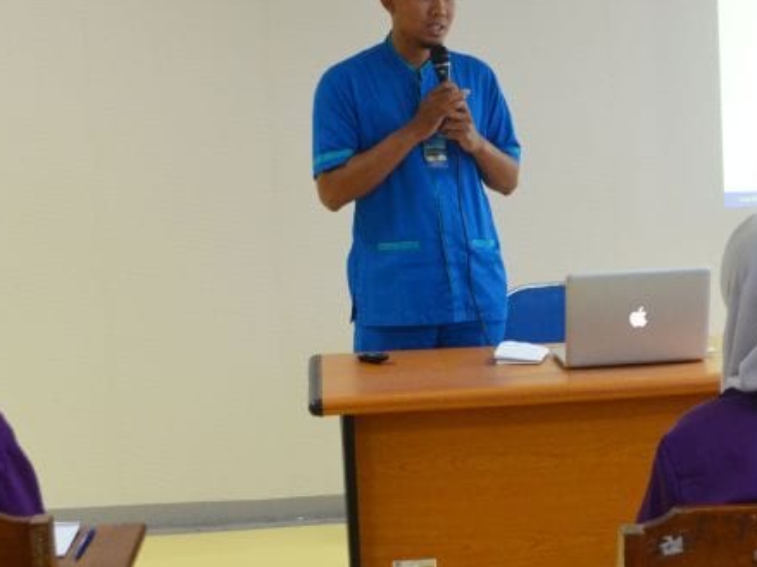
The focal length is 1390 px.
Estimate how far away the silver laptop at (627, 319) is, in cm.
321.3
